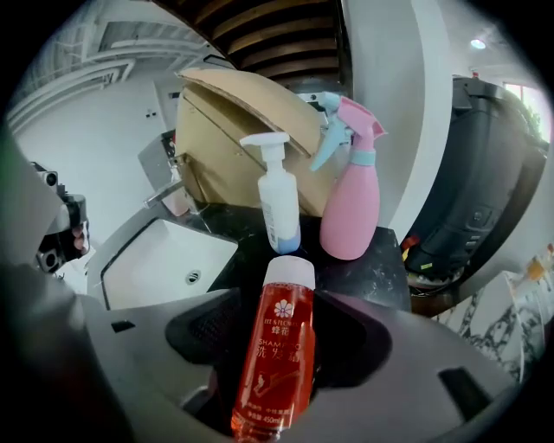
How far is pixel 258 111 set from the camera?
143 millimetres

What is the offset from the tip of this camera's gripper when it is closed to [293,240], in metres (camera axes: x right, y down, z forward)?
(0.028, -0.029, 0.068)

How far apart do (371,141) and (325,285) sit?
184 mm

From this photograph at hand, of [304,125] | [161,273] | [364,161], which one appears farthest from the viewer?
[161,273]

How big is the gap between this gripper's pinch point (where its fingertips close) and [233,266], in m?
0.12

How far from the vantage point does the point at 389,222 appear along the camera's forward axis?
16.03 inches

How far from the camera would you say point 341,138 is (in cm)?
9.7

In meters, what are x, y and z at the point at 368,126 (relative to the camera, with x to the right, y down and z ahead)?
(0.087, -0.092, 0.093)

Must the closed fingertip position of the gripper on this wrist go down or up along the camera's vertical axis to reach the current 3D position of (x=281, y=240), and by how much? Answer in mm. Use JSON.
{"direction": "up", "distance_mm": 29}

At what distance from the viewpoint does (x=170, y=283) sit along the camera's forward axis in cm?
32.8

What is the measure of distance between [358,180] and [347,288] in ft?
0.47

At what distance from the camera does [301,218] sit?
0.28 m

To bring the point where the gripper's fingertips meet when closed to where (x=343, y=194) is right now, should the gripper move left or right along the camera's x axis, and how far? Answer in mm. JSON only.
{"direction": "right", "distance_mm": 82}

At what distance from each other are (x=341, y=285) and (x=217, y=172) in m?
0.34

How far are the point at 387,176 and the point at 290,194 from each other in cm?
59.8

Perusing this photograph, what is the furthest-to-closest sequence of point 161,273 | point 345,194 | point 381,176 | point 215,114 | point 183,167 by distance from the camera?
point 381,176 > point 161,273 > point 183,167 > point 215,114 > point 345,194

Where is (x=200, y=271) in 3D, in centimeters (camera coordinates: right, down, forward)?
(-22.3, 14.2, 33.1)

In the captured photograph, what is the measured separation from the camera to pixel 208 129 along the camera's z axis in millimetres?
194

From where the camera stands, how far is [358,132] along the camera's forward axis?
0.10 m

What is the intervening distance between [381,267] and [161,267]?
609mm

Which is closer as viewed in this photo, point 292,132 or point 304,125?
point 292,132

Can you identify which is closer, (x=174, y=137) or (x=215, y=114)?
(x=215, y=114)

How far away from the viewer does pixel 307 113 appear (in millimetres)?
280

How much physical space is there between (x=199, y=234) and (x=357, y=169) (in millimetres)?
346

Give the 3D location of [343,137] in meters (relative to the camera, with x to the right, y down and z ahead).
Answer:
(0.059, -0.076, 0.097)

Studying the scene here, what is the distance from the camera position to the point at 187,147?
25.3 cm

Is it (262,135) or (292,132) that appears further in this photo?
(292,132)
